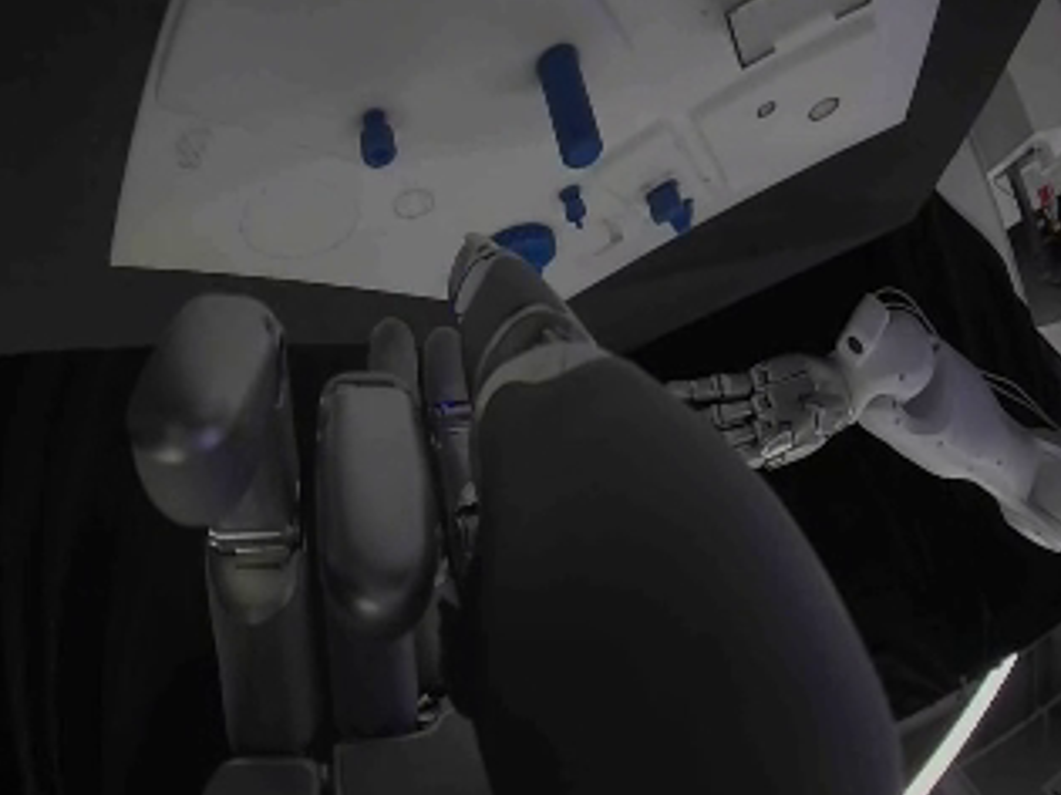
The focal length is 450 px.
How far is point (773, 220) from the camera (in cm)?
43.5
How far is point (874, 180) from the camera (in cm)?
39.8
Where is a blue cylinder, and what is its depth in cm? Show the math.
Location: (560, 69)
Edge pixels: (553, 50), (586, 166)
Size in the image = √((586 − 553)² + (166 − 50)²) = 121 px
Real size ≈ 4.0 cm
Distance from the camera = focal length × real size ÷ size in the image = 450 × 4.0 ÷ 121 = 14.9 cm
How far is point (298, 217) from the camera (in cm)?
19.6
